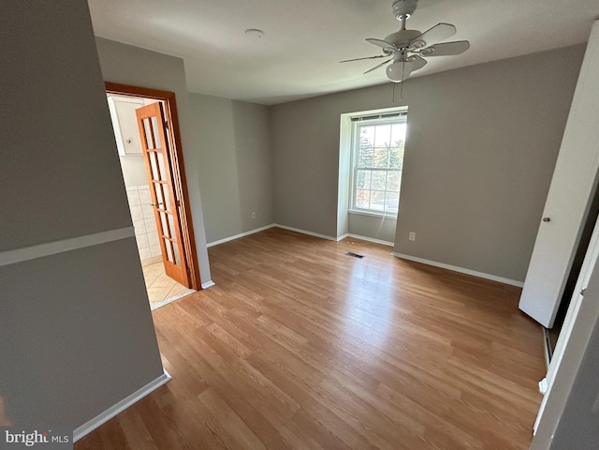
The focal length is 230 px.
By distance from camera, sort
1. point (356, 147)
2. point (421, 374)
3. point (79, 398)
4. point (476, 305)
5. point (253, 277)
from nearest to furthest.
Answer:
point (79, 398), point (421, 374), point (476, 305), point (253, 277), point (356, 147)

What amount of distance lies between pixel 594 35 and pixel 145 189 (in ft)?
15.4

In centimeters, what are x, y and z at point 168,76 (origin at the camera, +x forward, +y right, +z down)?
(216, -121, -137)

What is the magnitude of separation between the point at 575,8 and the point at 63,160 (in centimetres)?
310

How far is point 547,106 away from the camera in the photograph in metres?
2.22

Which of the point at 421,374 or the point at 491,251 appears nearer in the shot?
the point at 421,374

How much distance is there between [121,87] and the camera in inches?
74.9

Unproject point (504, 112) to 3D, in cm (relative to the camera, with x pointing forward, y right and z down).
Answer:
(243, 212, -116)

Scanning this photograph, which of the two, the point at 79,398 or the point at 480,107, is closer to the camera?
the point at 79,398

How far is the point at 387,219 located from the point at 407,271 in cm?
109

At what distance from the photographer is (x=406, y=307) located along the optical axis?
2.37 meters

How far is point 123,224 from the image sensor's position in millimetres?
1299

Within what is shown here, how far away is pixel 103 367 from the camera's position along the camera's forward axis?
135cm

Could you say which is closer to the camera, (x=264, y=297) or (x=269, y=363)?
(x=269, y=363)

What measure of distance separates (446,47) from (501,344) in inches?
89.3

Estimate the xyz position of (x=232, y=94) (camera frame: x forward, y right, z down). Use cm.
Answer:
(363, -104, -203)

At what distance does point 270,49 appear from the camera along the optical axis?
205 centimetres

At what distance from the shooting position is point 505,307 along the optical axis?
2326 mm

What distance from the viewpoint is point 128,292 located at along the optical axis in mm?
1378

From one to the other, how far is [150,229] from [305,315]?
268 cm

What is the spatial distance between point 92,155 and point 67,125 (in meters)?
0.15

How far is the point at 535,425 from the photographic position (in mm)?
1299

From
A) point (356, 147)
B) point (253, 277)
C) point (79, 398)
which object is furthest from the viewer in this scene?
point (356, 147)
